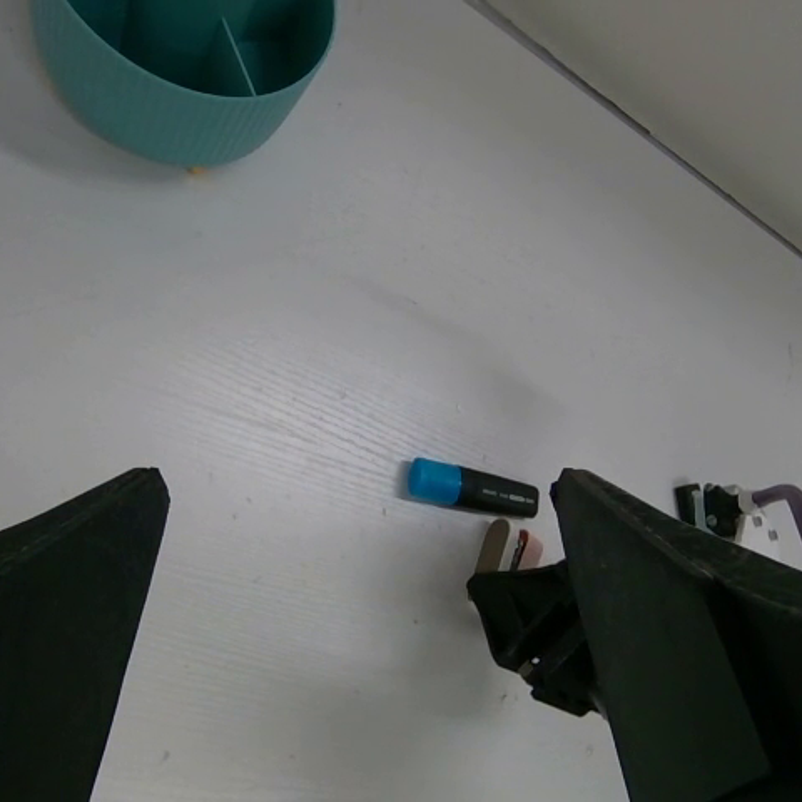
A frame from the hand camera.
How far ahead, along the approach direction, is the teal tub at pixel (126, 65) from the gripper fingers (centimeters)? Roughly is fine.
about 23 cm
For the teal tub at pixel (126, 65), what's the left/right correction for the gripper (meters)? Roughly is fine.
left by 0.11 m
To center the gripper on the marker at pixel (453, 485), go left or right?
right
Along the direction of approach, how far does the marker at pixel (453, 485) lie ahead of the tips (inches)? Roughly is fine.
about 6 in
